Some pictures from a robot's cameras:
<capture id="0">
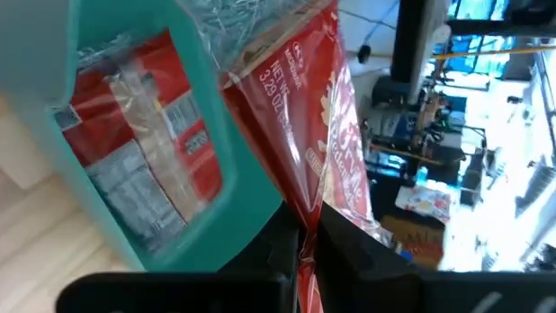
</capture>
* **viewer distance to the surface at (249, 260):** 6.2 cm
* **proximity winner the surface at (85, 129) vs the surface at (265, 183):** the surface at (85, 129)
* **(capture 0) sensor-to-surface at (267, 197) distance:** 31.7 cm
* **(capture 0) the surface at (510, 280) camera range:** 3.5 cm
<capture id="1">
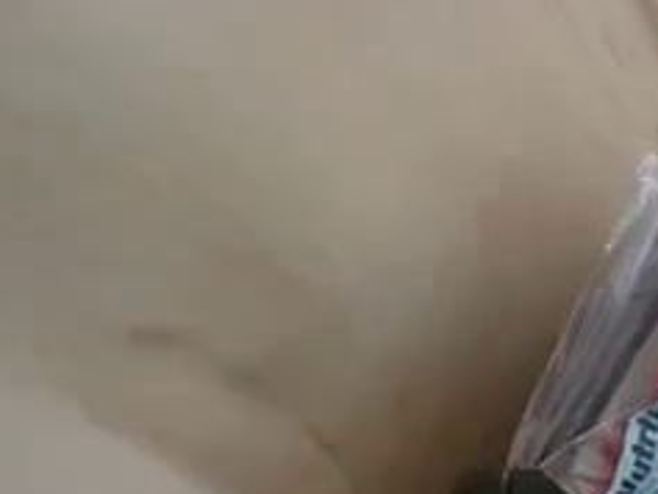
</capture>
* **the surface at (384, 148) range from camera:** 11.7 cm
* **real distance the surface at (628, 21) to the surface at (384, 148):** 4.1 cm
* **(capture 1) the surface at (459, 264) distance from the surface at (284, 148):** 3.2 cm
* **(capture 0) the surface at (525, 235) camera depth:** 408.9 cm
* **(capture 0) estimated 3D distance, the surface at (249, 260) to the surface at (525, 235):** 547.1 cm
